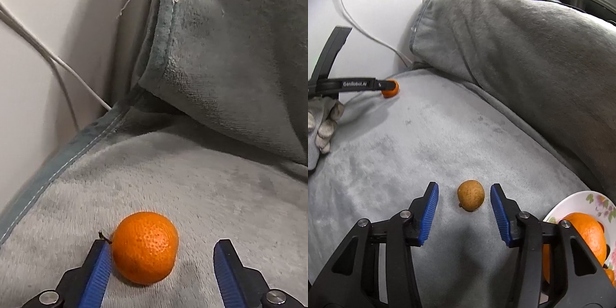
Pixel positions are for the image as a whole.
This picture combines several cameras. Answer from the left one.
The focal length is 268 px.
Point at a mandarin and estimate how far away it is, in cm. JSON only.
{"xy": [145, 247], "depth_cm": 12.0}
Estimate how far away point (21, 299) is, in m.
0.11
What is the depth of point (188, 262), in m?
0.15
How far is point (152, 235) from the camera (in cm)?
12.3
